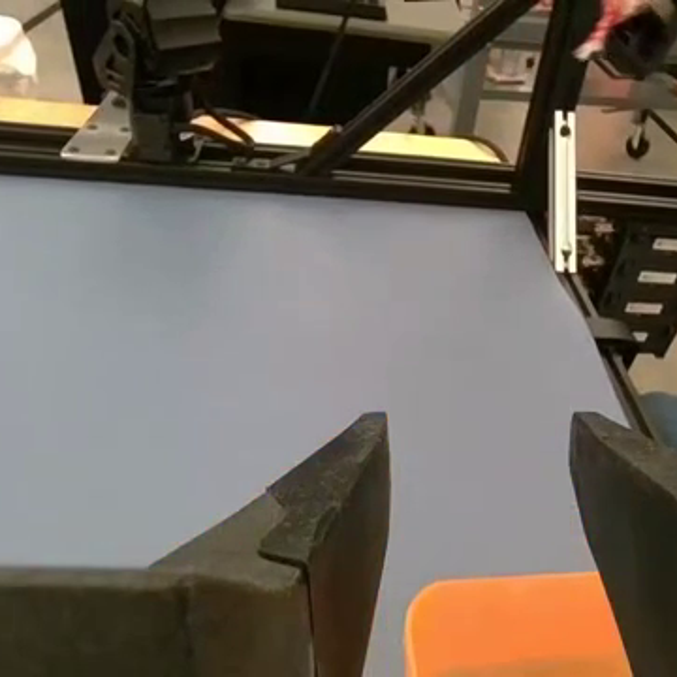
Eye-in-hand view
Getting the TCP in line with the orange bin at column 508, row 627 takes 2.5 centimetres to the right and 14.2 centimetres down.
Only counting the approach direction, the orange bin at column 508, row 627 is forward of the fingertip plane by 10.2 centimetres.
